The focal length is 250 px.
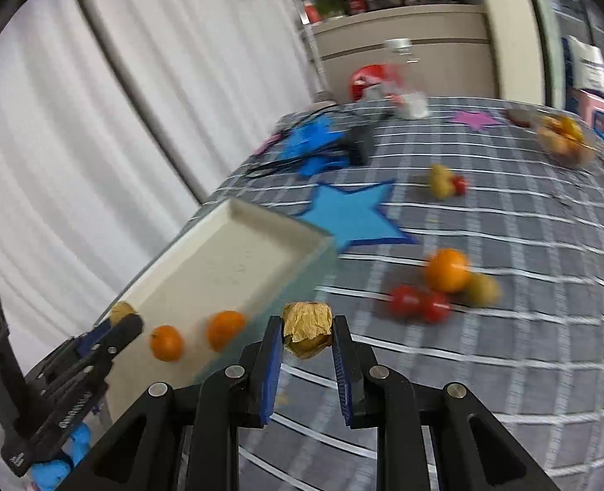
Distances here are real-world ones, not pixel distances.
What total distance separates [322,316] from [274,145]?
0.471 meters

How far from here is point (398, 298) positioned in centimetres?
17.1

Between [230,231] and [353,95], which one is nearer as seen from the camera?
[230,231]

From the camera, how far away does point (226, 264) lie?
29.4 centimetres

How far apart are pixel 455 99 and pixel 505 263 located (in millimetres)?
455

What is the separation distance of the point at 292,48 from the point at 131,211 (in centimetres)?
128.8

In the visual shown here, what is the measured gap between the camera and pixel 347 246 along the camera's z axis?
9.76 inches

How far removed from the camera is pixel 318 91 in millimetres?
1415

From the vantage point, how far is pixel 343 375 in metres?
0.077

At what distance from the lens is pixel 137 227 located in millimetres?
623

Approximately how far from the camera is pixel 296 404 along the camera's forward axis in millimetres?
157

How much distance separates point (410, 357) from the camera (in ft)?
0.497

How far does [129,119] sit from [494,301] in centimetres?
84.0

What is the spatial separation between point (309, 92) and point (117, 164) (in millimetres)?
1289

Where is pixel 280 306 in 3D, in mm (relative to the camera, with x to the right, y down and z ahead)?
(-17, 48, 197)

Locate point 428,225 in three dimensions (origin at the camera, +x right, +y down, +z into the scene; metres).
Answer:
(0.123, -0.021, 0.227)

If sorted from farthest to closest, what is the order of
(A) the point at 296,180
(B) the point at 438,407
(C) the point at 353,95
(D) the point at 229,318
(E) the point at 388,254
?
(C) the point at 353,95, (A) the point at 296,180, (E) the point at 388,254, (D) the point at 229,318, (B) the point at 438,407

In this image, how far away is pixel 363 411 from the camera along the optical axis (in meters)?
0.062

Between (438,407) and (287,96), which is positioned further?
(287,96)

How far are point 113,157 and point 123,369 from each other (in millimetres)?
571

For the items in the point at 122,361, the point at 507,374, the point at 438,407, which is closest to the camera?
the point at 438,407

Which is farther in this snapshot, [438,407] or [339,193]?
[339,193]

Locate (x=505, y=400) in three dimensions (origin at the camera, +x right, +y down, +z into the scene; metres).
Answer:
(0.130, 0.097, 0.100)
